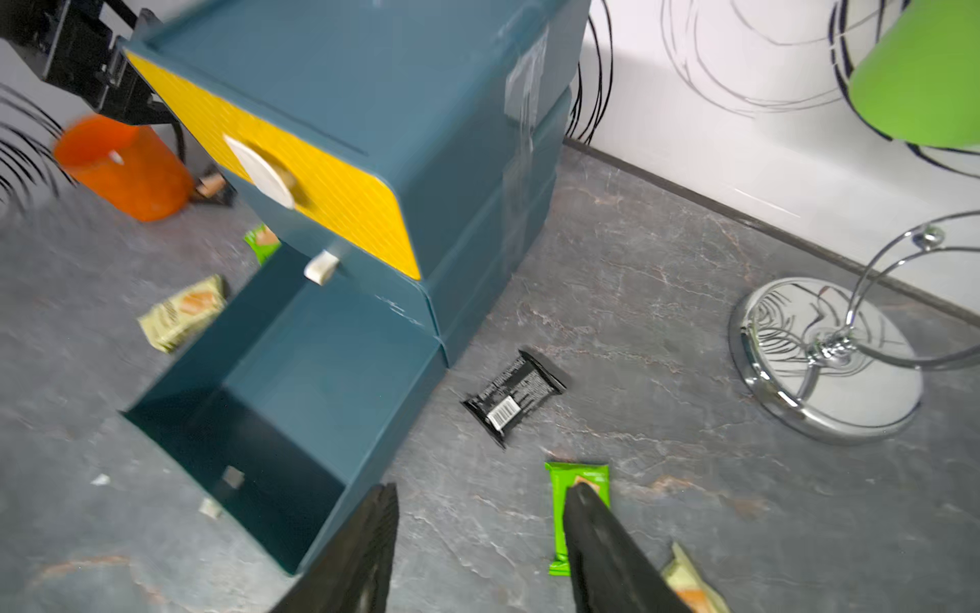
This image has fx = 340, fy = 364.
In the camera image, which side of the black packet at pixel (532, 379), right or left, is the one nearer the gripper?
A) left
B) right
A) left

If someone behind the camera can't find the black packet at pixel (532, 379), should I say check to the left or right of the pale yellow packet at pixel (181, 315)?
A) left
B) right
B) right

